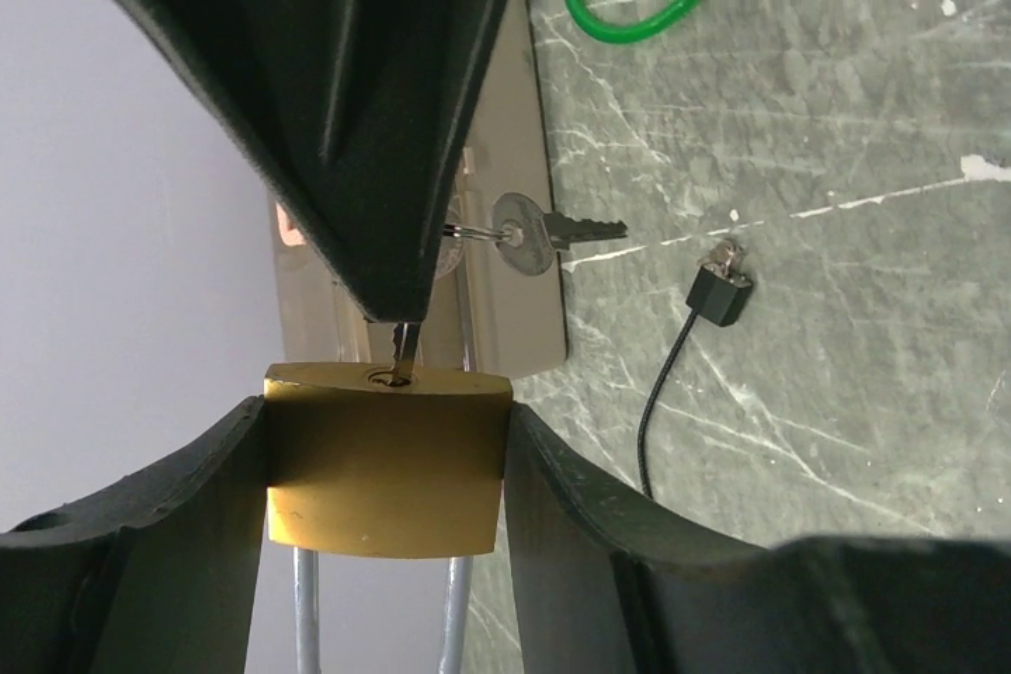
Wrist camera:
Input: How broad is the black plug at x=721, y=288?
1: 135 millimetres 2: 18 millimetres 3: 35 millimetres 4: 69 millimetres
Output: 3
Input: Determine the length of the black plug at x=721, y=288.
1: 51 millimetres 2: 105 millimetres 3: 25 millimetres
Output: 1
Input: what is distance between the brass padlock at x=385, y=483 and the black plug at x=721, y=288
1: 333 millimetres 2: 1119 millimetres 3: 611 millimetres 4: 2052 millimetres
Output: 1
